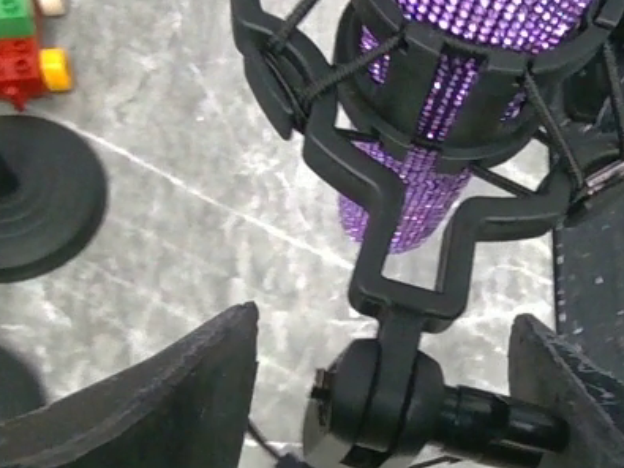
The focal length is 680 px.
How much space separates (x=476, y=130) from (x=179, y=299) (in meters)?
0.309

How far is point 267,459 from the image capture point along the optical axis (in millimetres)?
395

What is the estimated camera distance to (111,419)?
0.089 metres

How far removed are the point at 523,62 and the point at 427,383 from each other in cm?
6.7

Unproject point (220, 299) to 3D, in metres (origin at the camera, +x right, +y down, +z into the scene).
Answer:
(-0.054, 0.041, 0.433)

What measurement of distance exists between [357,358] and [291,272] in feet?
1.087

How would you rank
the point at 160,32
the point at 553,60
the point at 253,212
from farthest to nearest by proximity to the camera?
the point at 160,32 → the point at 253,212 → the point at 553,60

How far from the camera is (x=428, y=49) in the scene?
0.430ft

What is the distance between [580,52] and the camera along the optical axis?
13.2 centimetres

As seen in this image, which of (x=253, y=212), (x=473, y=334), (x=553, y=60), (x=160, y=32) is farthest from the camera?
(x=160, y=32)

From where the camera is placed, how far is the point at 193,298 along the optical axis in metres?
0.433

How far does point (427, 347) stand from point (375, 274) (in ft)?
1.035

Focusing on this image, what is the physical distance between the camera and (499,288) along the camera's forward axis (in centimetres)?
44.5

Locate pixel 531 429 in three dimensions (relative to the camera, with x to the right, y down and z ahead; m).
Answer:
(0.034, 0.030, 0.102)

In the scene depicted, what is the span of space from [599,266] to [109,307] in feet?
1.053

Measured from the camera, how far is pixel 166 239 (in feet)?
1.470

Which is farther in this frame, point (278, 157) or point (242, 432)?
point (278, 157)

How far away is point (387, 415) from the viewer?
0.352 feet

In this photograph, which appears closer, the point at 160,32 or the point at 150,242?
the point at 150,242

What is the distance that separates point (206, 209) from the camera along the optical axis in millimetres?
458

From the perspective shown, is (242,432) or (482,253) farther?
(482,253)

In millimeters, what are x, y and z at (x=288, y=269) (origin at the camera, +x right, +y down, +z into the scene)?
(-13, 23, 443)

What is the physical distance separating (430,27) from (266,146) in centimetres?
35.2
